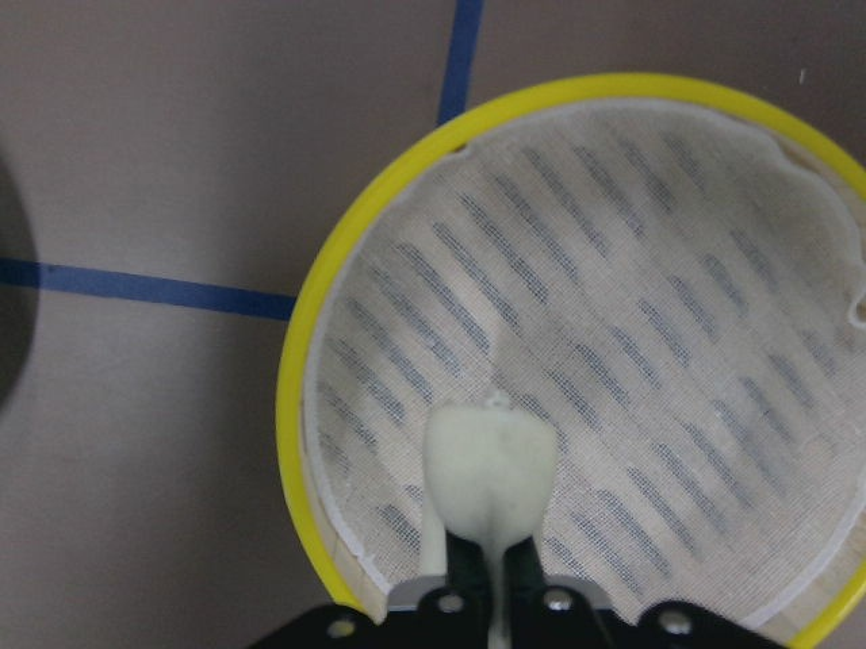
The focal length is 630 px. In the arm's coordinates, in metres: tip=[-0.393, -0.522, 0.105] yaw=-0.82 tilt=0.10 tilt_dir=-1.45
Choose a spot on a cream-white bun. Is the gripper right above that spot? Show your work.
Cream-white bun: at (490, 459)
Going straight down, the gripper lands at: (447, 425)
Error right in the image ~ 0.000 m
Error up in the image ~ 0.028 m (measured parallel to the ground, though from here the point appears below the landing spot)
Image right, in the arm's axes = (cos(yaw), sin(yaw)) = (cos(-0.82), sin(-0.82)) = (0.682, -0.731)
Image up, in the arm's axes = (-sin(yaw), cos(yaw)) = (0.731, 0.682)
Move = error right * image right + error up * image up = 0.000 * (0.682, -0.731) + 0.028 * (0.731, 0.682) = (0.020, 0.019) m
New position = tip + move = (-0.393, -0.522) + (0.020, 0.019) = (-0.373, -0.503) m
Length of the move = sqrt(0.020**2 + 0.019**2) = 0.028 m
Lined up (within 0.02 m)? 0.028 >= 0.02, so no
